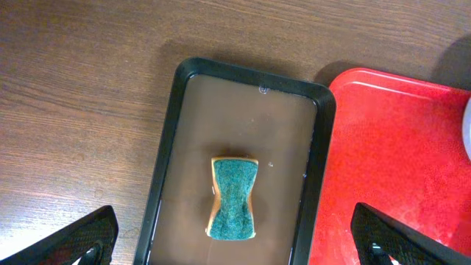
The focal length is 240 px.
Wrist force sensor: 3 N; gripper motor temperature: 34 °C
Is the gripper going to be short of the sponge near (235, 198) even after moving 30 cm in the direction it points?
no

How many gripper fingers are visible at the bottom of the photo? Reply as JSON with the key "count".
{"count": 2}

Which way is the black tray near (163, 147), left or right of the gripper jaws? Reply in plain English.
To reach the black tray near (163, 147), the hand has to go left.

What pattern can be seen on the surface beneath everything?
It has a brown wood grain with fine lines running along it.

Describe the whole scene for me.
A black-rimmed tray sits on a brown wooden surface, with a small teal and tan item lying inside it. To the right is a bright red area with part of something white at the edge of the view. Two dark gripper fingers reach in from the bottom corners.

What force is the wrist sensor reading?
The wrist force sensor is reading 3 N.

